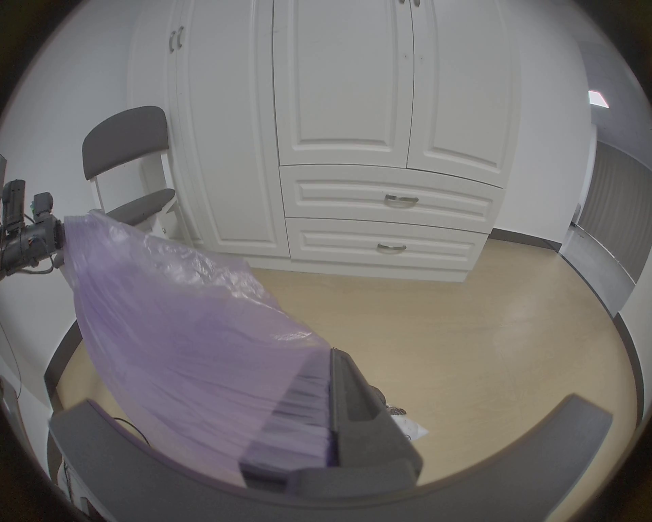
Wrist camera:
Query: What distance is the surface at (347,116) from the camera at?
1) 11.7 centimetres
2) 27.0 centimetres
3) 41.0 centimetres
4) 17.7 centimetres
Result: 3
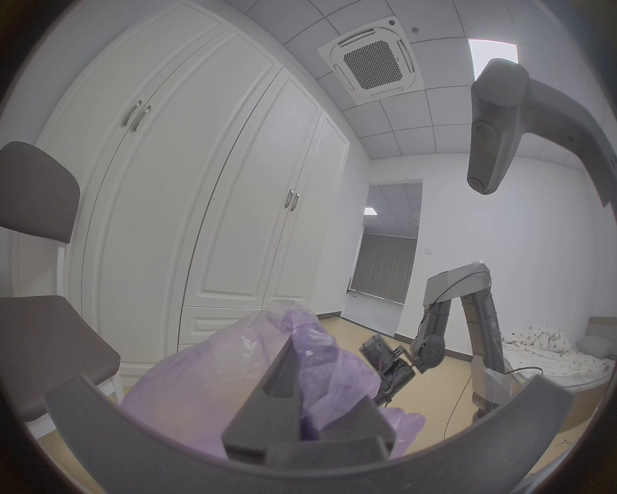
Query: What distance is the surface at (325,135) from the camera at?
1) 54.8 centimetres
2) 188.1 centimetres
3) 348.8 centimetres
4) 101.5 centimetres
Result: 4
